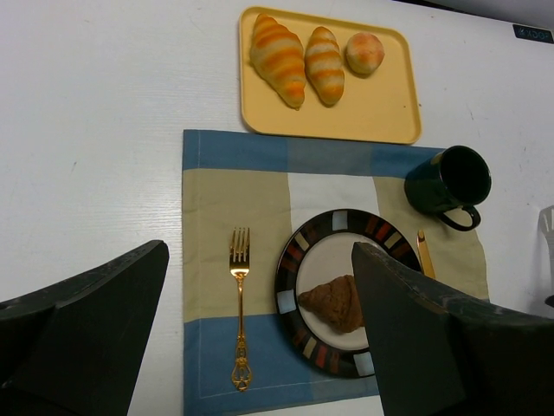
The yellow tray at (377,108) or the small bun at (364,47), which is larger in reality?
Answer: The yellow tray
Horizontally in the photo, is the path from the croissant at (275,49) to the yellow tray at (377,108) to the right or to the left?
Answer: Right
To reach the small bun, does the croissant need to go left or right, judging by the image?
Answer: Right
